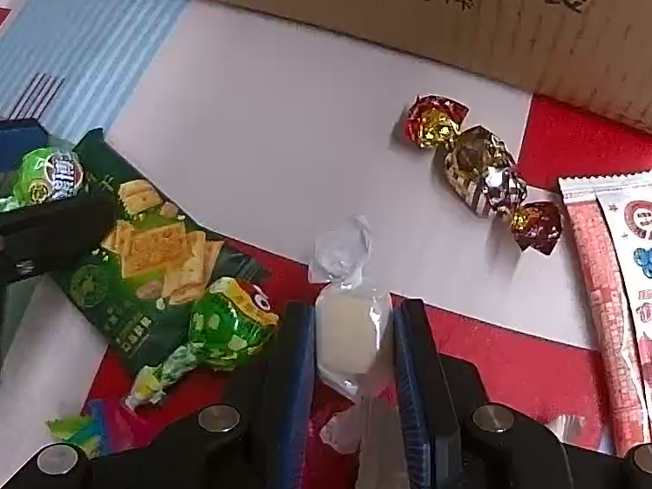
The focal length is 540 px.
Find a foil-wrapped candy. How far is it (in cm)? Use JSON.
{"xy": [478, 166], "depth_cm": 15.1}
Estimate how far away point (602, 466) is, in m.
0.066
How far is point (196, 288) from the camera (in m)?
0.151
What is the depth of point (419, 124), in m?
0.167
